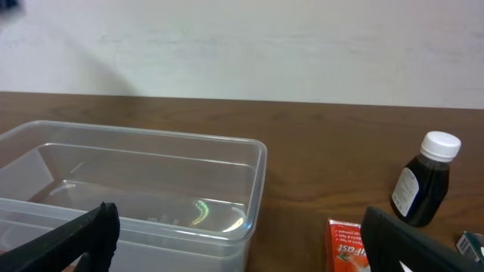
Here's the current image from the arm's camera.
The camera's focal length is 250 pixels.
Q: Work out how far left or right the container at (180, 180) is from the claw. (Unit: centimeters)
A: 8.0 centimeters to the left
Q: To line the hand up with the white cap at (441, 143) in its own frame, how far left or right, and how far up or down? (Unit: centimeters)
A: 20.2 centimeters to the right and 3.8 centimeters down
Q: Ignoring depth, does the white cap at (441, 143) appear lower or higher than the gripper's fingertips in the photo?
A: higher
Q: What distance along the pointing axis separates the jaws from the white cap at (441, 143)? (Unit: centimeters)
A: ~14.8 centimeters
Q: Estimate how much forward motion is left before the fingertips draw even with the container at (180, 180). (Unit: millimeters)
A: ~200 millimeters
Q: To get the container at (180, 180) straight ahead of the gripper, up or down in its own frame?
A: down
